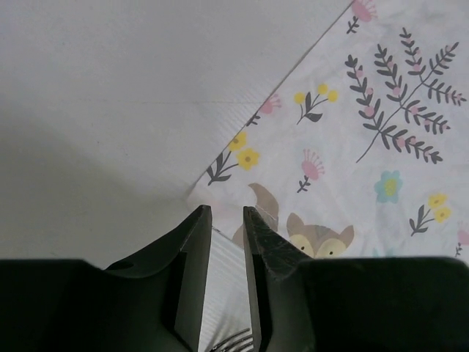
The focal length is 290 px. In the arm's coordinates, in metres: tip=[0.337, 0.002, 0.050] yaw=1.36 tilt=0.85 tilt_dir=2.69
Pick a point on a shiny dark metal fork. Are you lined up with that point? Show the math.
Shiny dark metal fork: at (243, 339)
Spot straight below the gripper: (212, 201)
Offset right in the picture: about 0.021 m
Offset up in the picture: about -0.100 m
Picture right, in the arm's axes = (cos(yaw), sin(yaw)) = (cos(1.36), sin(1.36)) = (0.209, 0.978)
Picture up, in the arm's axes = (-sin(yaw), cos(yaw)) = (-0.978, 0.209)
Move = offset right * picture right + offset up * picture up = 0.021 * (0.209, 0.978) + (-0.100) * (-0.978, 0.209) = (0.102, 0.000) m
Goal = tip + move = (0.337, 0.002) + (0.102, 0.000) = (0.439, 0.002) m
Length of the move = sqrt(0.102^2 + 0.000^2) = 0.102 m
Lined up (within 0.02 m)? 0.102 >= 0.02, so no
